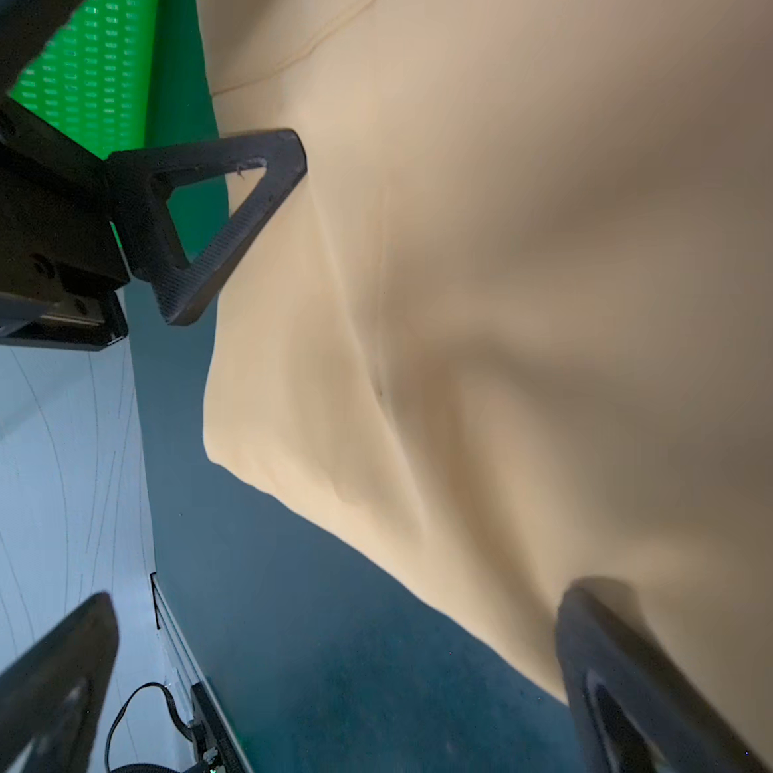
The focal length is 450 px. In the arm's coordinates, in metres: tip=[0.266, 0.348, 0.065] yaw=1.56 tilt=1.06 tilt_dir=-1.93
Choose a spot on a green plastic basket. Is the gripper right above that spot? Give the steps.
Green plastic basket: pixel (86, 84)
Going straight down, the gripper lands at: (464, 558)
Offset right in the image ≈ -0.286 m
Offset up in the image ≈ 0.188 m
Image right, in the arm's axes = (cos(yaw), sin(yaw)) = (cos(1.56), sin(1.56)) = (0.011, 1.000)
Image up, in the arm's axes = (-sin(yaw), cos(yaw)) = (-1.000, 0.011)
Move = offset right × image right + offset up × image up = -0.286 × (0.011, 1.000) + 0.188 × (-1.000, 0.011) = (-0.191, -0.284) m
Goal = tip + move = (0.266, 0.348) + (-0.191, -0.284) = (0.075, 0.064) m
Distance to move = √((-0.191)² + (-0.284)²) = 0.342 m
Lined up (within 0.02 m)? 0.342 ≥ 0.02, so no
